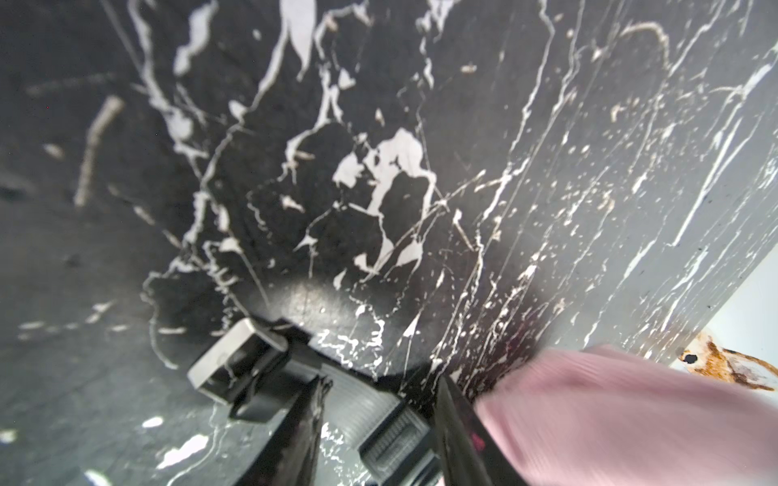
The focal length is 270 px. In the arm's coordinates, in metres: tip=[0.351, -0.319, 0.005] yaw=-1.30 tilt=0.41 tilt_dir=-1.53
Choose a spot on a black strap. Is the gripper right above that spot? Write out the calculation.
Black strap: pixel (379, 442)
Spot straight below the gripper: (372, 365)
Error right in the image ≈ -0.001 m
Error up in the image ≈ -0.038 m
Image right, in the arm's axes = (cos(yaw), sin(yaw)) = (cos(-1.30), sin(-1.30)) = (0.267, -0.964)
Image up, in the arm's axes = (-sin(yaw), cos(yaw)) = (0.964, 0.267)
Move = error right × image right + error up × image up = -0.001 × (0.267, -0.964) + (-0.038) × (0.964, 0.267) = (-0.037, -0.009) m
Target = tip + move = (0.351, -0.319) + (-0.037, -0.009) = (0.314, -0.328) m
Length of the move = √((-0.037)² + (-0.009)²) = 0.038 m
Lined up (within 0.02 m)? 0.038 ≥ 0.02, so no
